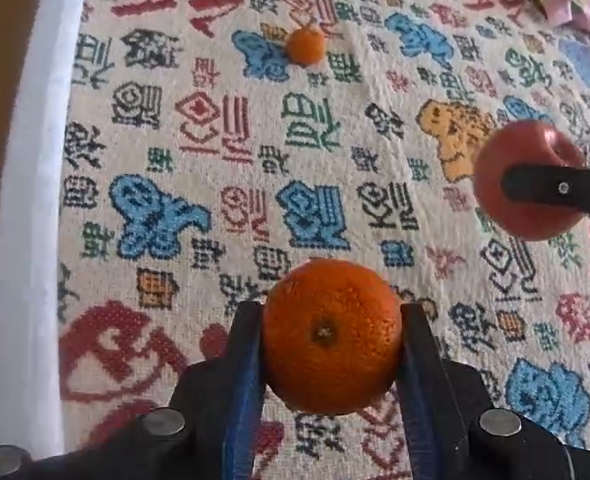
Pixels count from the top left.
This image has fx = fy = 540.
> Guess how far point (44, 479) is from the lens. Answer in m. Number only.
0.073
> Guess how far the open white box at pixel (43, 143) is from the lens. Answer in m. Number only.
0.200
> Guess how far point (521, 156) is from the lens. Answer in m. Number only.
0.248
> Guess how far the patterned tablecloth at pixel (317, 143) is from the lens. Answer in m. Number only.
0.373
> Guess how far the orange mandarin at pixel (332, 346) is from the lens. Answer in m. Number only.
0.105
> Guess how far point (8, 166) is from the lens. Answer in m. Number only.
0.184
